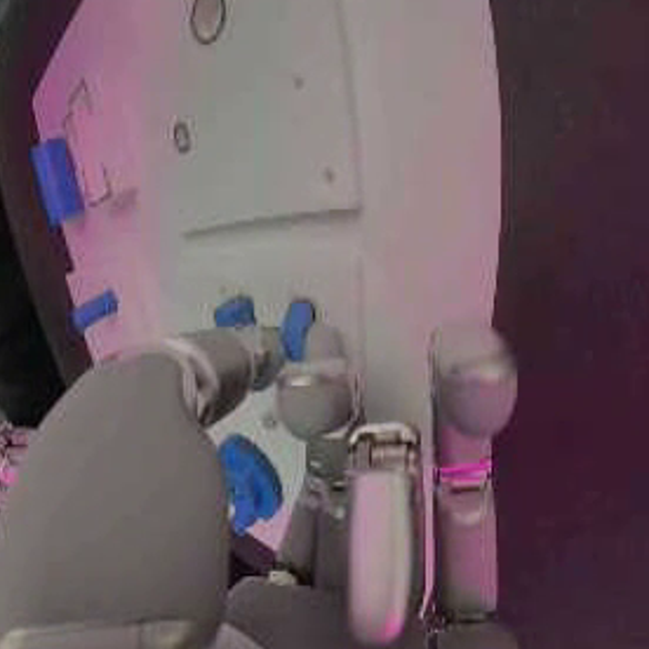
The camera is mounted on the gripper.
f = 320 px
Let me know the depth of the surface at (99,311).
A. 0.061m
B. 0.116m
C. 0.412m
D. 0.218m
D
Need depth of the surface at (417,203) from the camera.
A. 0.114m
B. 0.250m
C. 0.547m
A
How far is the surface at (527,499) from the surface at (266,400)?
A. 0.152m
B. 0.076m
A
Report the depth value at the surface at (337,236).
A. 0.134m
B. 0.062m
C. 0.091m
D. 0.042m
A
